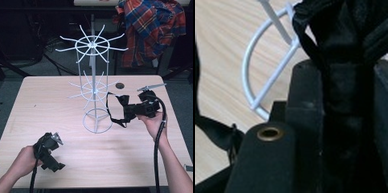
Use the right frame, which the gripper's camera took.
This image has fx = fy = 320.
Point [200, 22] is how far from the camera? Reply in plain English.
It's 14.3 inches away.
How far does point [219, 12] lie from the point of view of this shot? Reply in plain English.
Roughly 14.1 inches.
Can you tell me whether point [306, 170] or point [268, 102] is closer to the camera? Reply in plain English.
The nearer one is point [306, 170].
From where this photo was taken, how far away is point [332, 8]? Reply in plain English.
Roughly 3.7 inches from the viewpoint.
